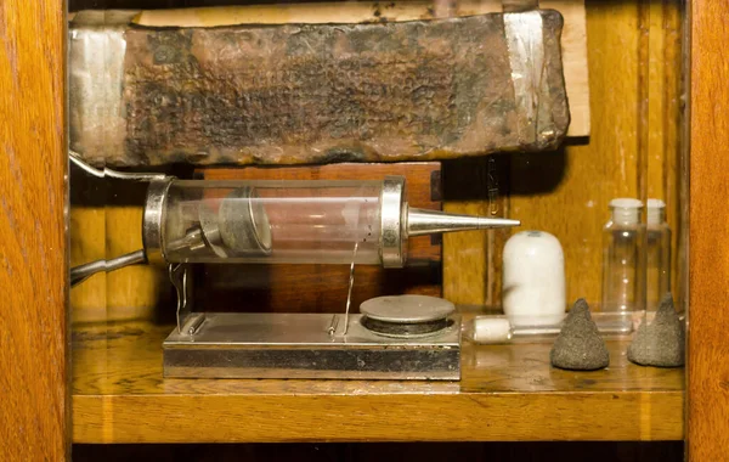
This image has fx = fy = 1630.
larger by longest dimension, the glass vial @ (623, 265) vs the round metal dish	glass vial
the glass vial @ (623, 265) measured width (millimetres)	19
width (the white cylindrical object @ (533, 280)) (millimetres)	28
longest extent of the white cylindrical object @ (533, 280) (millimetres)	43
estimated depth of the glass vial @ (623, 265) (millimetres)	740
